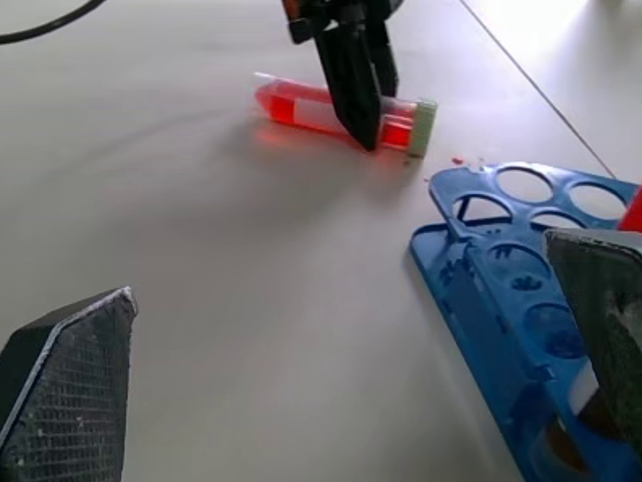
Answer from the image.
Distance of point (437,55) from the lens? 18.7 inches.
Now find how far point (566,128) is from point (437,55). 4.2 inches.
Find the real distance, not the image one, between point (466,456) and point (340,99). 8.3 inches.
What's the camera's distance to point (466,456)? 10.0 inches.
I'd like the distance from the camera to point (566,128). 17.1 inches.
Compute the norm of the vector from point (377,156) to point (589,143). 5.8 inches.
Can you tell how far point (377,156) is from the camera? 15.3 inches.
